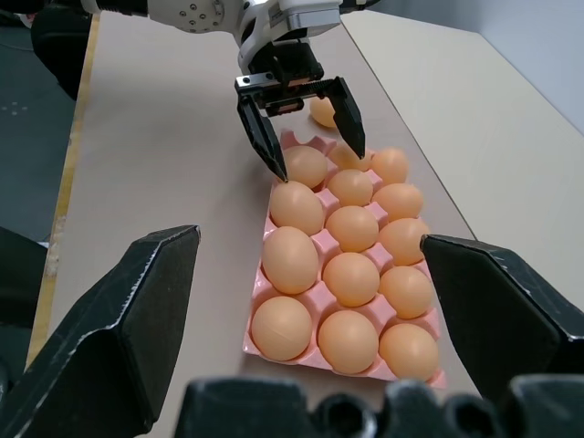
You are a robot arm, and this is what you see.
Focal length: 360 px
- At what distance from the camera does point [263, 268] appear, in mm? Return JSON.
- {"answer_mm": 251}
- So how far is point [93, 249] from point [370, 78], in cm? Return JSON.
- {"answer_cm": 44.2}
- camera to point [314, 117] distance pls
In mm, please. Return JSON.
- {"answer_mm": 414}
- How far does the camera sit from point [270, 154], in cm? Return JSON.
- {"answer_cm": 28.0}
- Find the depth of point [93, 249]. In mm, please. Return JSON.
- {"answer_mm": 260}
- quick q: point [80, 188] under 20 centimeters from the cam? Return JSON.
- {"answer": false}
